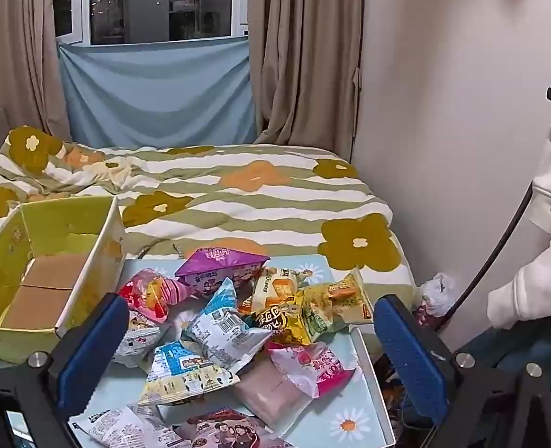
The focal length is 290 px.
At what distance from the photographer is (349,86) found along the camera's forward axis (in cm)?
142.4

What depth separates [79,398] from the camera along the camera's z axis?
0.193ft

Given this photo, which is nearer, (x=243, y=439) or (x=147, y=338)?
(x=243, y=439)

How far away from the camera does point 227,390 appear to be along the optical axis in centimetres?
34.9

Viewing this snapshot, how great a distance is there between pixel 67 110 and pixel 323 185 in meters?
1.553

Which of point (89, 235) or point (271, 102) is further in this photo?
point (271, 102)

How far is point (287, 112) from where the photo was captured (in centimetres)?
145.7

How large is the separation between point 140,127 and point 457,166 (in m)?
1.675

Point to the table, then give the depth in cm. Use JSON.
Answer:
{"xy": [348, 428], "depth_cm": 30.5}

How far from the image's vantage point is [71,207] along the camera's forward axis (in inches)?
18.84

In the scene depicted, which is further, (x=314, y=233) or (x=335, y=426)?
(x=314, y=233)

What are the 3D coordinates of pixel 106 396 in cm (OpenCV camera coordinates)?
(-23.1, 24.7, 30.7)

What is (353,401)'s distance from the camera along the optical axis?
13.42 inches

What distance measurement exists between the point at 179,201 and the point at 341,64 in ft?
3.728

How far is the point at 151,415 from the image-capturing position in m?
0.271

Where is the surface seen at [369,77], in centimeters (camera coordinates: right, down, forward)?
(50.7, -75.7, 133.2)

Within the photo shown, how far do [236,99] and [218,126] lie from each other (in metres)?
0.203

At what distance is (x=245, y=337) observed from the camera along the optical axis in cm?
34.2
